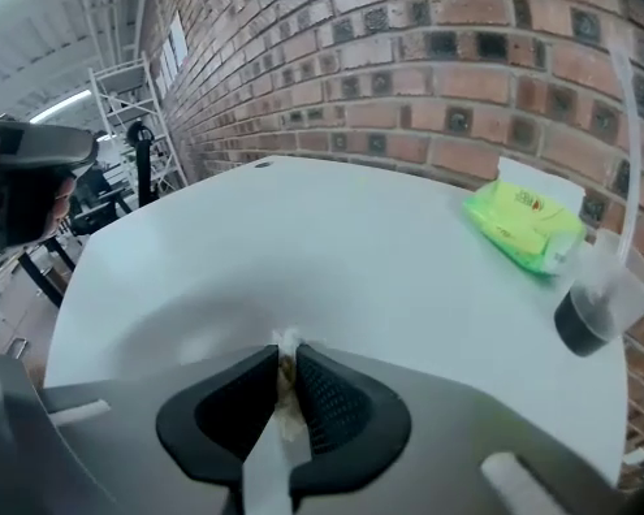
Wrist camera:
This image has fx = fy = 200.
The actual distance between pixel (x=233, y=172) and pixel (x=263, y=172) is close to 11.9 centimeters.
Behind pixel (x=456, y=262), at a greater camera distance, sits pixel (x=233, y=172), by 30.9 centimeters.
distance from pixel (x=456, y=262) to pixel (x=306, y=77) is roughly 49.7 centimeters
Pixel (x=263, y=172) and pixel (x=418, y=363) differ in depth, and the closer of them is pixel (x=418, y=363).
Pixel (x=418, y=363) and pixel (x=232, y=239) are 22.2 centimeters apart.
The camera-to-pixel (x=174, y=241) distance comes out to 23.0 centimeters.
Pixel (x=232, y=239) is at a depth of 22.3 centimeters.
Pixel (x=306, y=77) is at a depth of 36.5 centimeters.
